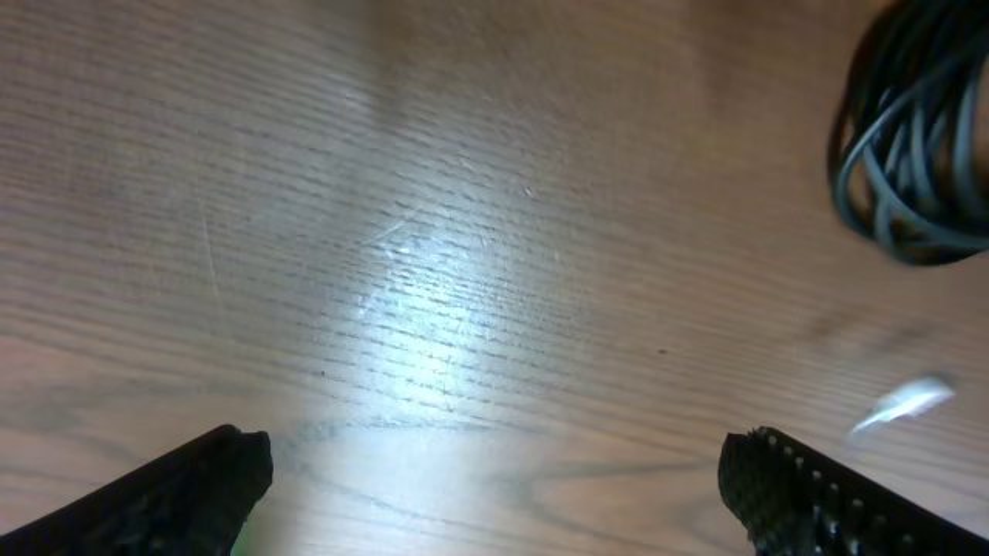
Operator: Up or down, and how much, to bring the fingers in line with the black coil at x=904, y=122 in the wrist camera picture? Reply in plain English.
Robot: According to the wrist camera, the black coil at x=904, y=122 sits relative to the claw's center line at 5.0 centimeters up.
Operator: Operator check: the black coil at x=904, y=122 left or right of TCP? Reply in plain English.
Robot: The side of the gripper that the black coil at x=904, y=122 is on is the right.
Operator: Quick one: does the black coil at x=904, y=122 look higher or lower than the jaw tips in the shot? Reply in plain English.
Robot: The black coil at x=904, y=122 is higher in the shot.
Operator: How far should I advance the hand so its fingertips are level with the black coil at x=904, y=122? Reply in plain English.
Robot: For the fingertips to be even with the black coil at x=904, y=122, the arm must advance 7.4 centimeters.
